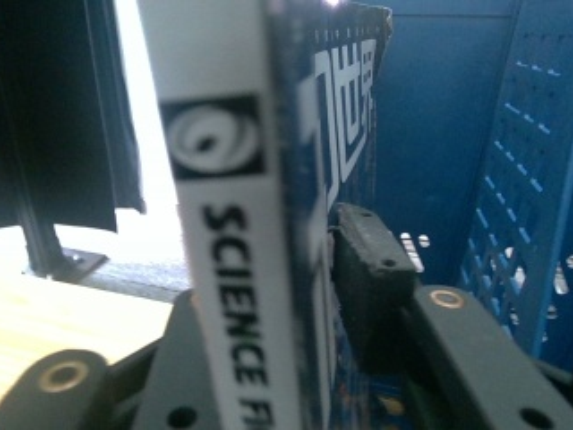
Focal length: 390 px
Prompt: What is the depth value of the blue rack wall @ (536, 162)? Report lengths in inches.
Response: 5.6 inches

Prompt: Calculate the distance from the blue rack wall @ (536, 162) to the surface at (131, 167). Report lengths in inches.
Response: 70.0 inches

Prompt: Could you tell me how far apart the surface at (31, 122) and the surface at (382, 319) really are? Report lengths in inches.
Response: 56.9 inches

